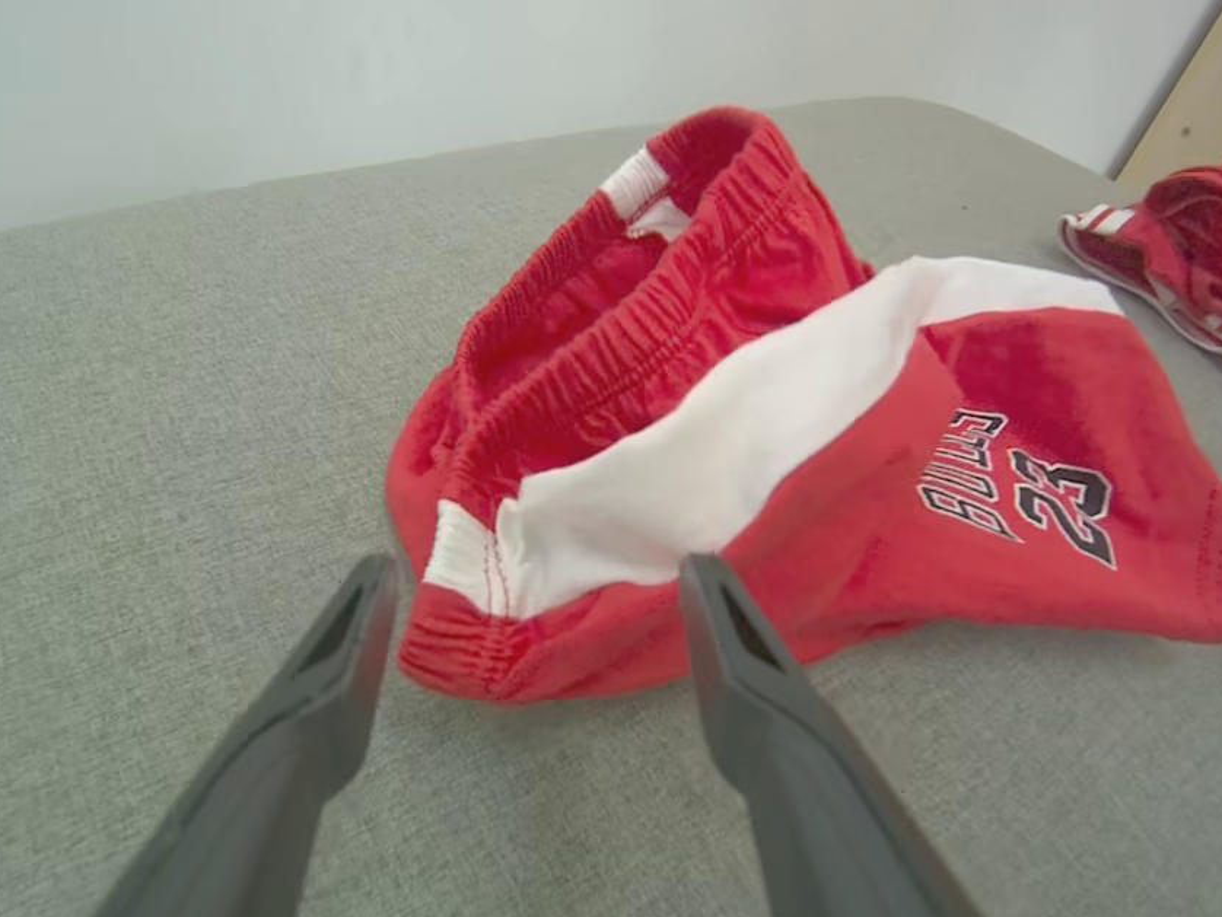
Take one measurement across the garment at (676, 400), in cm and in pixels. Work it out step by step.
True size ≈ 21.5 cm
Endpoints: (406, 425), (1153, 358)
Apparent size = √((1153 - 406)² + (425 - 358)²) = 750 px
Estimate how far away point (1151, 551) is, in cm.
18.7
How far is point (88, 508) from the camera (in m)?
0.18
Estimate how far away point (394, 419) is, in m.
0.21
